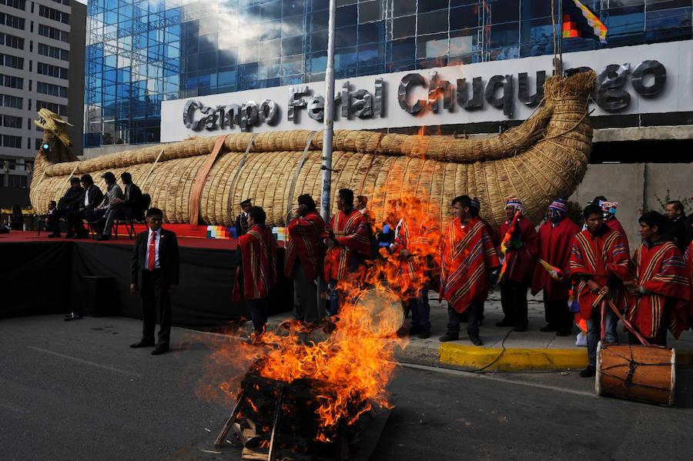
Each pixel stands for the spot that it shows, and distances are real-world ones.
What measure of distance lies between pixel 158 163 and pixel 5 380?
795cm

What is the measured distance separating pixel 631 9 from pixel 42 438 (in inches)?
779

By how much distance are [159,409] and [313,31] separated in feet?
75.3

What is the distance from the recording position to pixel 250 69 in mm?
26453

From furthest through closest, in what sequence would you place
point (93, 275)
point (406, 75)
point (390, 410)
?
point (406, 75) > point (93, 275) > point (390, 410)

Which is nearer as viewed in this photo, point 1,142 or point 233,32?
point 233,32

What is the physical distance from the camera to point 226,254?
754cm

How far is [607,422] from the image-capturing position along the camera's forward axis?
4156 mm

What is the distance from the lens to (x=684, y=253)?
6621 millimetres

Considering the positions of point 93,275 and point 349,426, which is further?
point 93,275

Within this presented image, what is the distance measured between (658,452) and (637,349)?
1305 millimetres

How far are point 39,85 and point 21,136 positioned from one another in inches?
282

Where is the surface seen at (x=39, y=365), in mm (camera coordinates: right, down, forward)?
(-3171, 1400, 5492)

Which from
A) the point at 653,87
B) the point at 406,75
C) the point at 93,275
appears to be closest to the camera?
the point at 93,275

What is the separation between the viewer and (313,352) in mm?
3771

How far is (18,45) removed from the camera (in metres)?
62.4

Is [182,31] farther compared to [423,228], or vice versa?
[182,31]

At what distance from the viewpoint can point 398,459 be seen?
11.4 feet

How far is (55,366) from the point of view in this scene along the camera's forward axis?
547cm

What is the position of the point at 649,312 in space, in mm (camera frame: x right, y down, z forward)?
(2886, 785, 5062)

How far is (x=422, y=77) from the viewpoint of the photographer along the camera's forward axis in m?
18.3

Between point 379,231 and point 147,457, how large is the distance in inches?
225

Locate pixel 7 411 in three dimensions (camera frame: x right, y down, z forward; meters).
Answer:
(-2.66, 1.42, 4.16)
